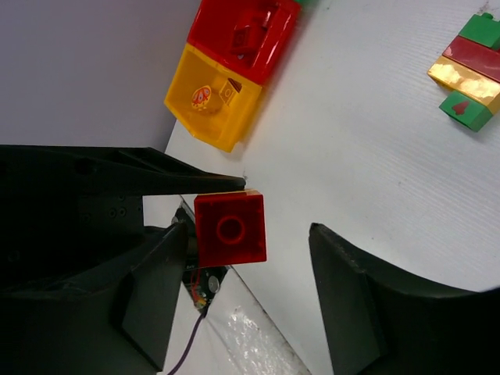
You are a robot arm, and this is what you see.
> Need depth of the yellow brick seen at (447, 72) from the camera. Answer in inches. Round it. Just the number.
11
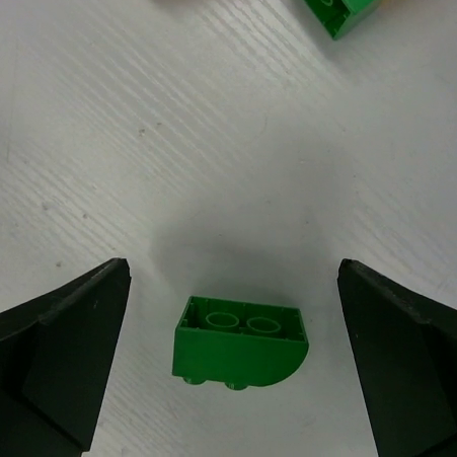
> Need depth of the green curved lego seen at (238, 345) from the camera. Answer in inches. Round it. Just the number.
6
